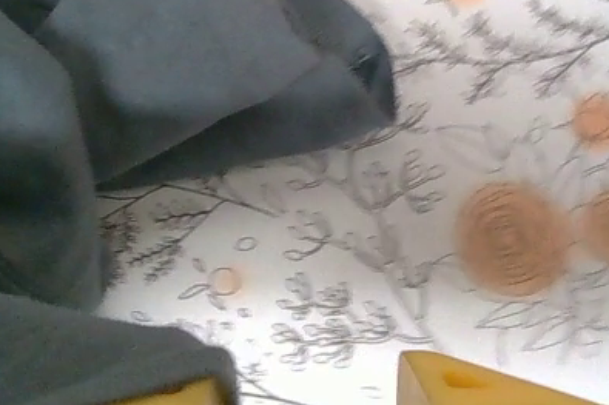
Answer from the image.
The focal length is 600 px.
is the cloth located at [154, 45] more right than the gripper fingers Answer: no
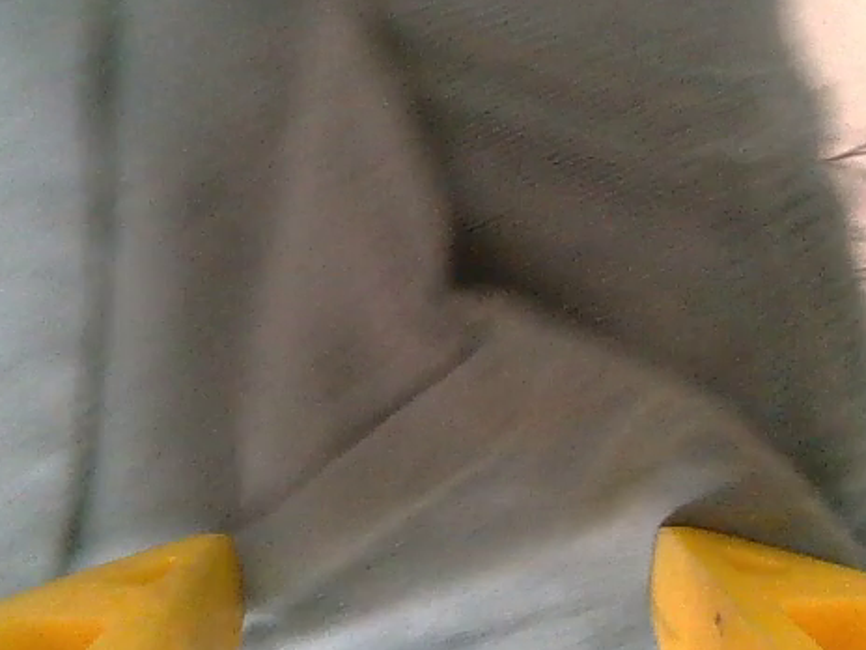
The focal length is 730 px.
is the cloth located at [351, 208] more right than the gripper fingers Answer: no
